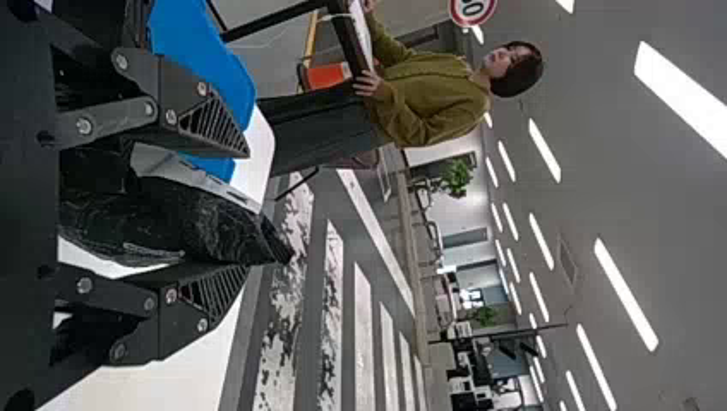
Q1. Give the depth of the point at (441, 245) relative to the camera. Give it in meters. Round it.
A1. I'd estimate 8.9m.

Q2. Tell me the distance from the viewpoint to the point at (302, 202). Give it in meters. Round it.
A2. I'd say 3.1m.

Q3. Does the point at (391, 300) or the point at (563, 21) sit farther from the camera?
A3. The point at (391, 300).

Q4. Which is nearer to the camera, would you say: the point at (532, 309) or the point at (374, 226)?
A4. The point at (374, 226) is the nearer one.

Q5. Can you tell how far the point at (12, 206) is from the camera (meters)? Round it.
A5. Around 0.1m.

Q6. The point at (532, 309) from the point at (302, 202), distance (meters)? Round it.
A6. 6.9m or so.

